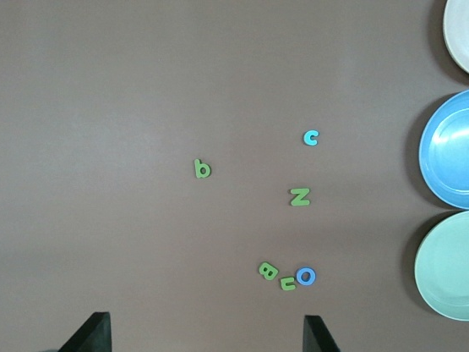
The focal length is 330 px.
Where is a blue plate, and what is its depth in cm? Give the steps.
Location: (457, 147)
Edges: (457, 94), (457, 206)
Apparent size = 206 - 94 = 112 px
True size: about 18.4 cm
Distance = focal length * true size / apparent size = 330 * 18.4 / 112 = 54.2 cm
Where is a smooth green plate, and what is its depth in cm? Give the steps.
Location: (455, 260)
Edges: (455, 214), (455, 319)
Apparent size = 319 - 214 = 105 px
True size: about 18.8 cm
Distance = focal length * true size / apparent size = 330 * 18.8 / 105 = 59.1 cm
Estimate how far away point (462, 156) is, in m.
0.554
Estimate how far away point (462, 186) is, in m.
0.560
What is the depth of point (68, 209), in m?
0.586
